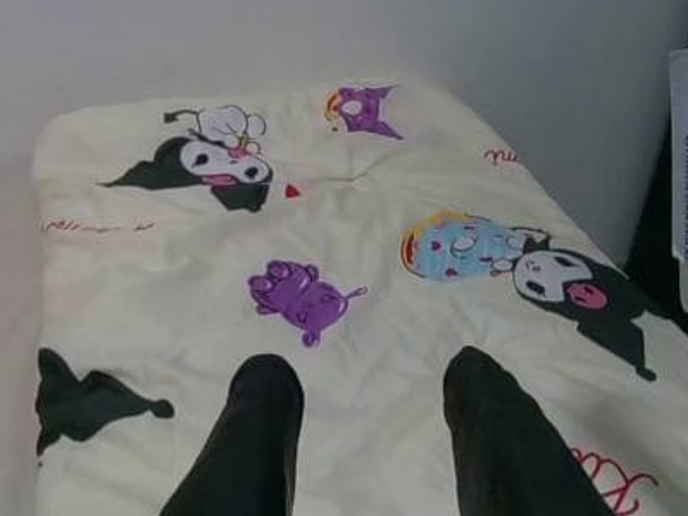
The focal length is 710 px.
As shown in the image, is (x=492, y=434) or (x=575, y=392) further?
(x=575, y=392)

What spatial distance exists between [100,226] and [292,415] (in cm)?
73.2

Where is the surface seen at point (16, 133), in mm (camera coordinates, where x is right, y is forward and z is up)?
(-460, 976, 174)

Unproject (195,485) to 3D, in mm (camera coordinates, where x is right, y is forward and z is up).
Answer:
(-16, 75, -24)

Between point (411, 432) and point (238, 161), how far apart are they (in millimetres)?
477

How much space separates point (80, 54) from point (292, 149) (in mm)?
315

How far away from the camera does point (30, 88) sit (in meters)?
0.949

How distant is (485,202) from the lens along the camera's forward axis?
2.844 ft

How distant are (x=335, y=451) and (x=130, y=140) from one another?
0.544 meters

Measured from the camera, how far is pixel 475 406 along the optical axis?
9.3 cm

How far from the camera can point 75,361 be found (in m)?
0.607

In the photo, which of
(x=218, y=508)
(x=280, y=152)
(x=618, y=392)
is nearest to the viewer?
(x=218, y=508)

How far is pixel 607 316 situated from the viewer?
0.703 m

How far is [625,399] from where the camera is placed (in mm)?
602

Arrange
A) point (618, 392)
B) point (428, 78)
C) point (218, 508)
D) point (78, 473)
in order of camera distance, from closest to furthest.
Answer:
point (218, 508), point (78, 473), point (618, 392), point (428, 78)

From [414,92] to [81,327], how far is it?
60.0 centimetres

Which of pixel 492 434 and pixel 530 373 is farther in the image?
pixel 530 373

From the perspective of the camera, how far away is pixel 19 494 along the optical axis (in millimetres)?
561

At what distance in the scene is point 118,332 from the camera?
637mm

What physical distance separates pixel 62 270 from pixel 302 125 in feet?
1.302

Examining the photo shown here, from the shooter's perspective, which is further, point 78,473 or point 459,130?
point 459,130

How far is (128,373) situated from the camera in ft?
1.968

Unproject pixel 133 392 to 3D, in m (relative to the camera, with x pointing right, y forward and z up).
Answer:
(-0.176, 0.585, -0.113)
